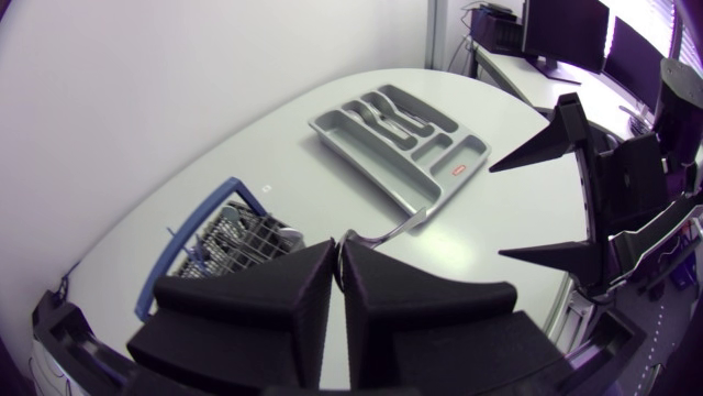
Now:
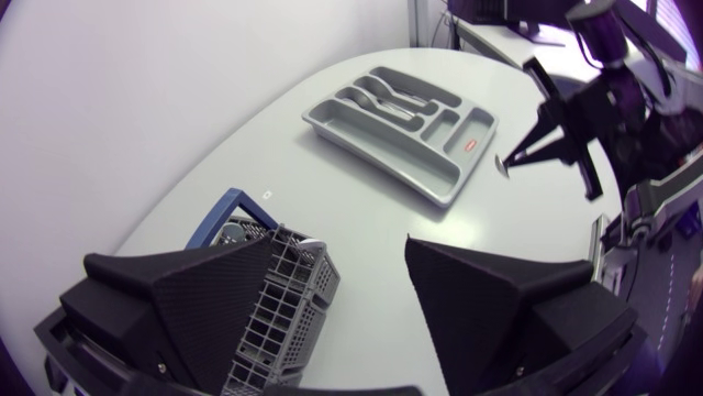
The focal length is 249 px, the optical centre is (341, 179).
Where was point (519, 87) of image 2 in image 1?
[521, 121]
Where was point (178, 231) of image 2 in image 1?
[177, 211]
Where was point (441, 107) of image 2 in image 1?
[436, 130]
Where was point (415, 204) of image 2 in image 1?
[396, 216]
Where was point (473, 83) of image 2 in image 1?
[477, 111]
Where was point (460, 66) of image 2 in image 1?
[468, 93]
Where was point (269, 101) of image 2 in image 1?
[282, 103]
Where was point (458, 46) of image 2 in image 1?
[475, 72]
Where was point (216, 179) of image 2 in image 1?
[220, 170]
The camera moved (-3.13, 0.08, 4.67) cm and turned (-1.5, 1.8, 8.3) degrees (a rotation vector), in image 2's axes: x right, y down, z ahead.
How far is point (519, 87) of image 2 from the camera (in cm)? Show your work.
In image 1: (521, 121)
Lens distortion: too large to triangulate
Estimated depth ≈ 58.4 cm
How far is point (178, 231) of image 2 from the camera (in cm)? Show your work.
In image 1: (177, 211)
Lens distortion: too large to triangulate
Estimated depth ≈ 46.1 cm
